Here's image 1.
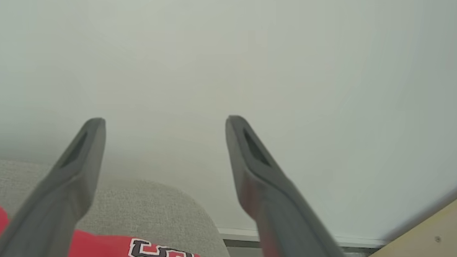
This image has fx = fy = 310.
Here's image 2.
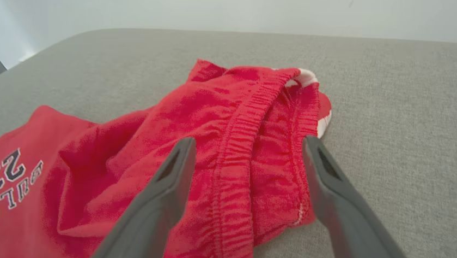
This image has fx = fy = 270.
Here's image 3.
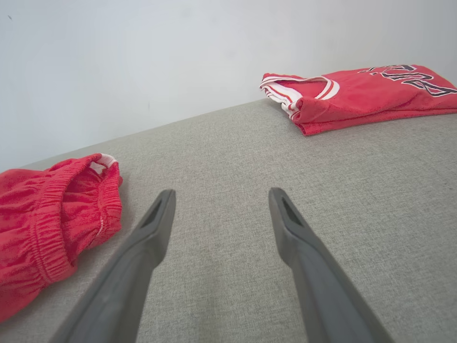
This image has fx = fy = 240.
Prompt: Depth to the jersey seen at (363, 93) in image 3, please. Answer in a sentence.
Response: It's roughly 10.4 inches from the lens.

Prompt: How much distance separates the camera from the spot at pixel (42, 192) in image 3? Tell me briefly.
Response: Maybe 7.1 inches.

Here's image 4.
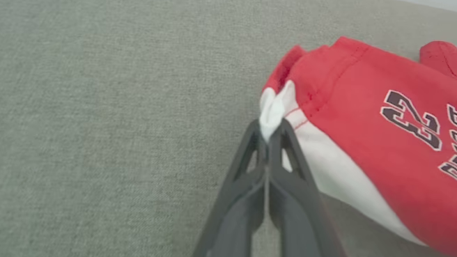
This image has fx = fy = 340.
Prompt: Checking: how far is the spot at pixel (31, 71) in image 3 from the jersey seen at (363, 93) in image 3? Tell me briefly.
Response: Close to 25.3 inches.

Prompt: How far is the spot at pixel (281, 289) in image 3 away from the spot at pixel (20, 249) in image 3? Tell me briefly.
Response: About 6.8 inches.

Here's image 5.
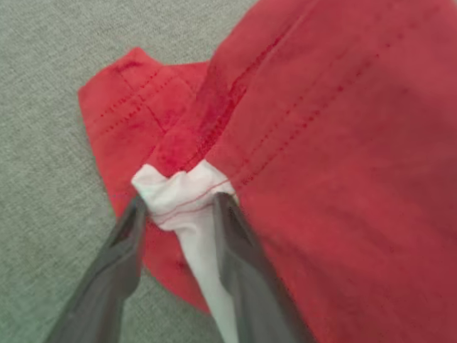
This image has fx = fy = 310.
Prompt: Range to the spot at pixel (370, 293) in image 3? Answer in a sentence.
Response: It's about 5.1 inches away.

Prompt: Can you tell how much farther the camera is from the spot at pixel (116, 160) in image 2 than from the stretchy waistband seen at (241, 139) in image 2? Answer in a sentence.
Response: I'd say 1.6 inches.

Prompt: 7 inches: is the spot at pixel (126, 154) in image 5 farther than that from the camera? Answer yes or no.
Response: No.

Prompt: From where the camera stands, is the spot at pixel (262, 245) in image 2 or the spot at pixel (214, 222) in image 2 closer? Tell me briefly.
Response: The spot at pixel (214, 222) in image 2, I think.

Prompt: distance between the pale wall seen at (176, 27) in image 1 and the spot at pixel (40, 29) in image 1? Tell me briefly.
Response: 5.6 inches or so.

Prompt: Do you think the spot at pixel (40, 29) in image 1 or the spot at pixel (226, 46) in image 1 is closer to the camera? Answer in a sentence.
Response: The spot at pixel (40, 29) in image 1 is in front.

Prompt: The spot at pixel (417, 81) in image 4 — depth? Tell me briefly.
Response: 7.2 inches.

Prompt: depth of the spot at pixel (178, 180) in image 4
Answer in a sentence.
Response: Its depth is about 7.1 inches.

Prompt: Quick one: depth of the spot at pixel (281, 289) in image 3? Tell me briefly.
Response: 5.5 inches or so.

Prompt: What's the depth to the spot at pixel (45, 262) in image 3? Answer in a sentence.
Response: It's 6.0 inches away.

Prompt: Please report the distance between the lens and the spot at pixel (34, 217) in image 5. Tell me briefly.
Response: Depth: 3.7 inches.

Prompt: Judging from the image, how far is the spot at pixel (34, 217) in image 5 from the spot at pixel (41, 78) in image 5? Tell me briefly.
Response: Roughly 2.4 inches.

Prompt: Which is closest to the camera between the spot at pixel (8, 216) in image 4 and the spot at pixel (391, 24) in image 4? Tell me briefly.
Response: Going with the spot at pixel (8, 216) in image 4.

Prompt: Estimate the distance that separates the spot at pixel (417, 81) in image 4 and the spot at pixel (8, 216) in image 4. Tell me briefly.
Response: approx 8.7 inches

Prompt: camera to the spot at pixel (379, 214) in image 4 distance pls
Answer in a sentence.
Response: I'd estimate 5.2 inches.

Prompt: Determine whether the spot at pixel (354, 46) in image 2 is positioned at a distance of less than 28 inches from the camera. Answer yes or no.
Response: Yes.

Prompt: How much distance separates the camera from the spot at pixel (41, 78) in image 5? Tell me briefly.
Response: 4.6 inches, roughly.

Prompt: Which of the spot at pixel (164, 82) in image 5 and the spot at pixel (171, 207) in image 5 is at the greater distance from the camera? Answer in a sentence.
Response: The spot at pixel (164, 82) in image 5 is the farther one.

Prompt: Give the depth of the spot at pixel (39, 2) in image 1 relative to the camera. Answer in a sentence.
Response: Its depth is about 10.5 inches.

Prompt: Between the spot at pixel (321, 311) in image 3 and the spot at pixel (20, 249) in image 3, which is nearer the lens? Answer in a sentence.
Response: That's the spot at pixel (321, 311) in image 3.

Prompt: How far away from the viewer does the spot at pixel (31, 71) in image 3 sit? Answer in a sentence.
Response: Its depth is about 20.0 inches.

